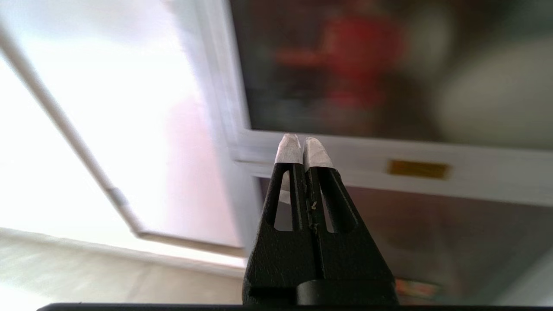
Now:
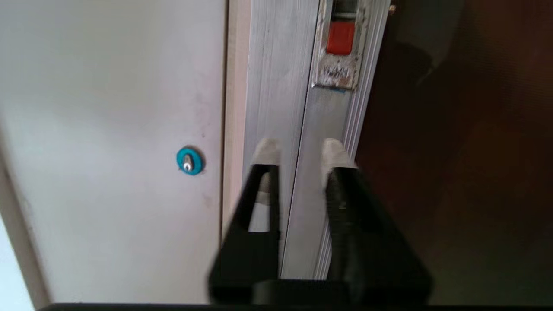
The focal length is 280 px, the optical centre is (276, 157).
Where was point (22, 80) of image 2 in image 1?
out of view
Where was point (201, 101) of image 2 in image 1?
out of view
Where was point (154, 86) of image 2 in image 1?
out of view
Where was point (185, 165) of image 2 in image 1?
out of view
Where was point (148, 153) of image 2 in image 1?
out of view
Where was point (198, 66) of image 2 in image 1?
out of view
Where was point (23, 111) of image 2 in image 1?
out of view
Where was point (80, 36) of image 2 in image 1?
out of view
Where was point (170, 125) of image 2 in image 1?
out of view
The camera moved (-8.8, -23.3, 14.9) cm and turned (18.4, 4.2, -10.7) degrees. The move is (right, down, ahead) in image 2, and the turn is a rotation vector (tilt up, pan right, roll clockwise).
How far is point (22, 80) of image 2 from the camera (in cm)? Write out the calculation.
Match in image 1: out of view, so can't triangulate
Depth: about 48.8 cm
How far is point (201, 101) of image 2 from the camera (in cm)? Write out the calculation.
Match in image 1: out of view, so can't triangulate
Depth: about 42.1 cm
